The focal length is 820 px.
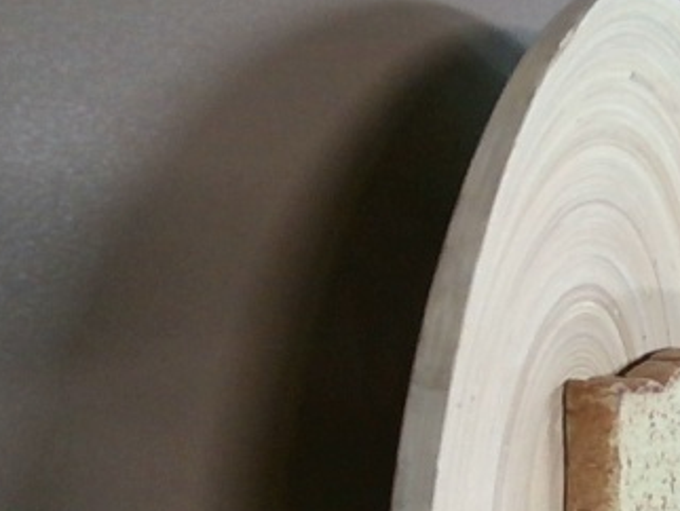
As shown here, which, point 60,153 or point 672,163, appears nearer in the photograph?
point 60,153

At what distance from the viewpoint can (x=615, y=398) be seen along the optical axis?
0.236 meters

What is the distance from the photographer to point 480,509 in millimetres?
191

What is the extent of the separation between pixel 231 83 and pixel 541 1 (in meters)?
0.146

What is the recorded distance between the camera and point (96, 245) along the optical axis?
0.476 feet

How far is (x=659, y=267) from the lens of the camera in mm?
289

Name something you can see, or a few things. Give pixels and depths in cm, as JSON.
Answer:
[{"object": "plate", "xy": [607, 224], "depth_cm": 25.1}, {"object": "toast", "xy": [670, 501], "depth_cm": 26.1}]

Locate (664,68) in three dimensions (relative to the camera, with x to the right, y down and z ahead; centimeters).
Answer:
(10.2, -5.9, 25.5)

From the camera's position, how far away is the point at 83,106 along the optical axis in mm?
144

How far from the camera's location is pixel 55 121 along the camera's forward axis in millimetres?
141

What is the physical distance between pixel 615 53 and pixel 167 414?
0.508 feet

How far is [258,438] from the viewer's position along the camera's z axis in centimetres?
17.2

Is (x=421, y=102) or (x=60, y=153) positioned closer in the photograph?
(x=60, y=153)

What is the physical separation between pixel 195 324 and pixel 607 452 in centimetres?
13.8

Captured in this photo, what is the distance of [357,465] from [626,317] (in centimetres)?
12.6

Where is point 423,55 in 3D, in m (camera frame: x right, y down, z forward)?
(0.022, -0.052, 0.220)

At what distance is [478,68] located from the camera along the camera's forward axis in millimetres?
242
